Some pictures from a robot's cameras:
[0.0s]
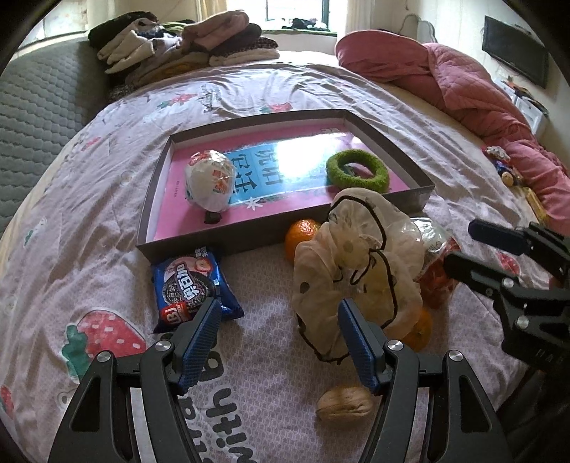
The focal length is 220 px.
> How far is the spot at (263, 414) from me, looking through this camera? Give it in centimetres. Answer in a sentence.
Its depth is about 11.4 centimetres.
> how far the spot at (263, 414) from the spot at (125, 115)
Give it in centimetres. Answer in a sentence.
It comes to 74.8 centimetres.
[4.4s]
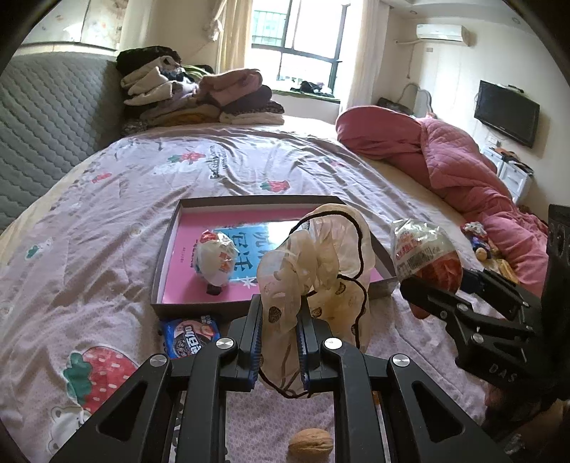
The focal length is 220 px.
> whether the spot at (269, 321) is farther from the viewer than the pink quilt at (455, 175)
no
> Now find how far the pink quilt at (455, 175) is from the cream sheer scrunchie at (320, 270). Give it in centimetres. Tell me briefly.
About 75.5 centimetres.
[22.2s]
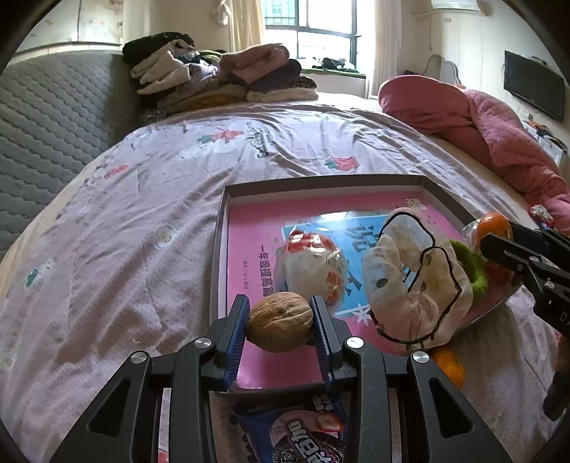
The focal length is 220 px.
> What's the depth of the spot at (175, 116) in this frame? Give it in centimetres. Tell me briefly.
Close to 79.9 centimetres.
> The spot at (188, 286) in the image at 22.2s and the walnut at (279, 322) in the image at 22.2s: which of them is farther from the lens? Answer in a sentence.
It would be the spot at (188, 286) in the image at 22.2s.
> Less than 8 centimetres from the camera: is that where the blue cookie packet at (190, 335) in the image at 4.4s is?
no
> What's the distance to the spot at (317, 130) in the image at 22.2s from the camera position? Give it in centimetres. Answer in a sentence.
I'd estimate 49.7 centimetres.
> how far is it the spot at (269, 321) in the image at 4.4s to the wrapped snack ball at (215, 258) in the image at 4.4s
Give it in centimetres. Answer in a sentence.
The distance is about 14.9 centimetres.
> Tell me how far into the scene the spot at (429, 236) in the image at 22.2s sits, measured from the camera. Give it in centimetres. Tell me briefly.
About 13.9 centimetres.
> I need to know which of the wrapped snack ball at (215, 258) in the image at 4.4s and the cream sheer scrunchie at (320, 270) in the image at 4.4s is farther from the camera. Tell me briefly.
The wrapped snack ball, I'd say.
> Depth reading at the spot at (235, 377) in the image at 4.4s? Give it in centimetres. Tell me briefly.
6.5 centimetres, roughly.
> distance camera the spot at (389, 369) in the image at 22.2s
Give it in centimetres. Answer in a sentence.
It's 6.4 centimetres away.
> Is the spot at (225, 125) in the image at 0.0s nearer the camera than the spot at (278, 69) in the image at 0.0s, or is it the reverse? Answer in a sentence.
The spot at (225, 125) in the image at 0.0s is closest.
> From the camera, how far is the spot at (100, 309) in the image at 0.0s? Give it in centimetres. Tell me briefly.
14.8 centimetres from the camera.
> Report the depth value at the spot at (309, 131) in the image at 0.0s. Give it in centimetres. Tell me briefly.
31.9 centimetres from the camera.
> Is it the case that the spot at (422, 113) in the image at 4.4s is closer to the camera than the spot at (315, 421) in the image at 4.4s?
no
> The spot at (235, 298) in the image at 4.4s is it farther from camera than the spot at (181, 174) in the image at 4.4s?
no
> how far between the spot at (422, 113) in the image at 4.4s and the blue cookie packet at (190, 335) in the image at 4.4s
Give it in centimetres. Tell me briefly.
354.7 centimetres or so.
